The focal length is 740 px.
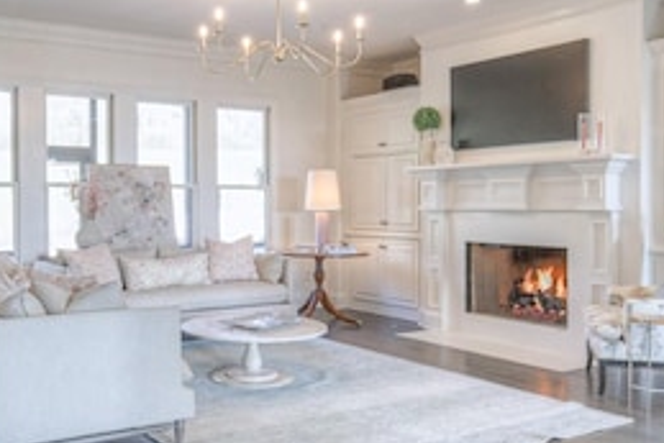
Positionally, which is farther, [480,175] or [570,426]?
[480,175]

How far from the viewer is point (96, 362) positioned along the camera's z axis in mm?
3260

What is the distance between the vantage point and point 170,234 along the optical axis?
6.81 meters

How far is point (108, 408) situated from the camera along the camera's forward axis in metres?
3.31

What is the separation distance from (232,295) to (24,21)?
300cm

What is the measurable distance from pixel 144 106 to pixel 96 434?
174 inches

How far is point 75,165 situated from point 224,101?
1.72 metres

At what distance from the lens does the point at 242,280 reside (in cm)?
653

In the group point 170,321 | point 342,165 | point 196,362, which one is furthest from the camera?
point 342,165

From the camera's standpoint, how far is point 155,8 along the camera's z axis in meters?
5.86

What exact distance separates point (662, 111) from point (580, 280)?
1.34 meters

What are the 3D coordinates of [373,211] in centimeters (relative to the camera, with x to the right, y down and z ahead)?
(39, -11, 806)

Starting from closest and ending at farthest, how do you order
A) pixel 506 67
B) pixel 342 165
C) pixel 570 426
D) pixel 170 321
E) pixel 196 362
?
pixel 170 321
pixel 570 426
pixel 196 362
pixel 506 67
pixel 342 165

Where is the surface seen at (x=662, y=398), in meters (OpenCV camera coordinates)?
(1.95, 1.06, 4.79)

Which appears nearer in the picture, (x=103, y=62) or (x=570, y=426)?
(x=570, y=426)

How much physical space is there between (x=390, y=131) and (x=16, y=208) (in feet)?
12.5

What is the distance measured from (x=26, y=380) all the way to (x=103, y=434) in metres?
0.45

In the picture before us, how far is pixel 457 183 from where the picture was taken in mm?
6759

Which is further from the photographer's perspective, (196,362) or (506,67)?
(506,67)

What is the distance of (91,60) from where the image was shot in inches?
262

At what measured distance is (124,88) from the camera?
688cm

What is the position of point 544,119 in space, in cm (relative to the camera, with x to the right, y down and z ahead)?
(165, -82, 619)

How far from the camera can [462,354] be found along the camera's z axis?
19.5ft
